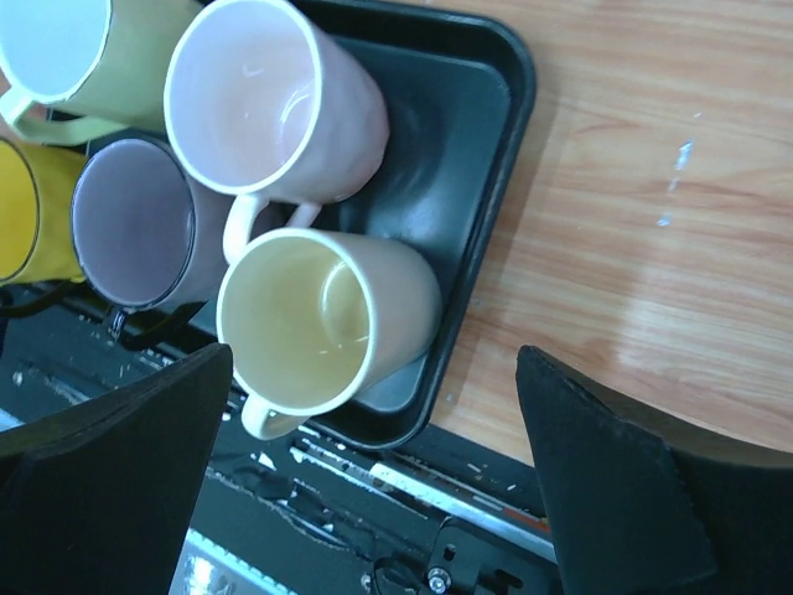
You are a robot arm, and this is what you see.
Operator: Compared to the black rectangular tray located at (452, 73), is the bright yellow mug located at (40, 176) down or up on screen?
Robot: Down
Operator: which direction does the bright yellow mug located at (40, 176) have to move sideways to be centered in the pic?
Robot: Right
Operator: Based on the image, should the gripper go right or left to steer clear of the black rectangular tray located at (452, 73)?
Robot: Left
